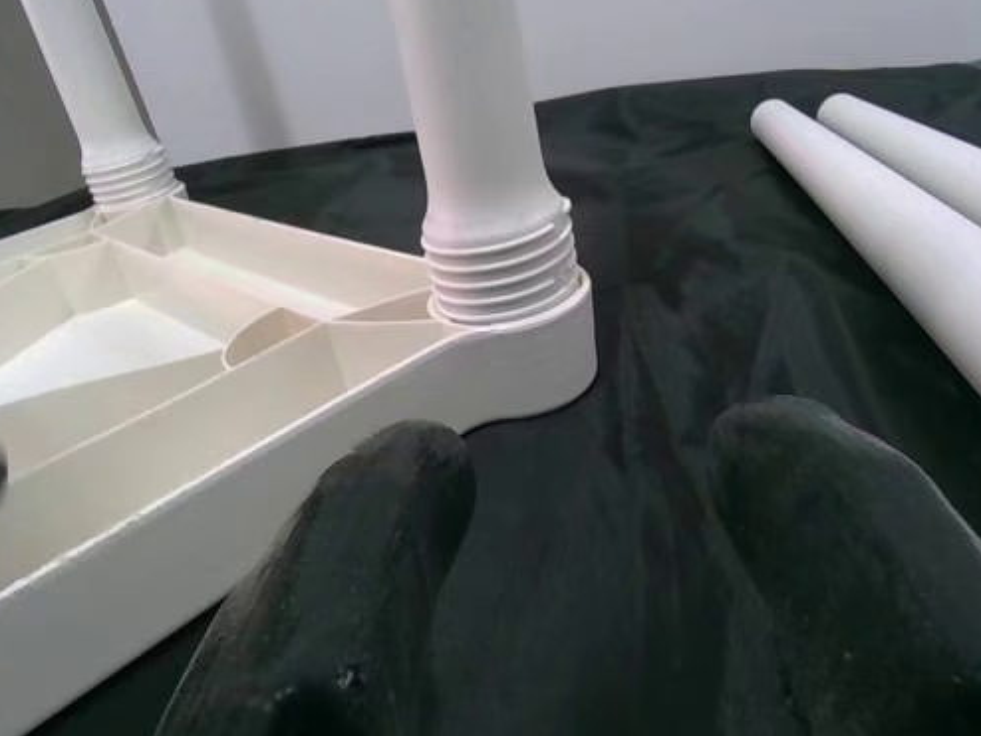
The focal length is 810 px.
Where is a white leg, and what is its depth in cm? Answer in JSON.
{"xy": [497, 221], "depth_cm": 21.9}
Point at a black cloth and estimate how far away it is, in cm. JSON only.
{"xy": [586, 600], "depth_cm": 16.9}
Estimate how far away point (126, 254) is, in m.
0.394
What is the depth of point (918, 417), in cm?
20.4
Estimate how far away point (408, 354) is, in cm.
24.0
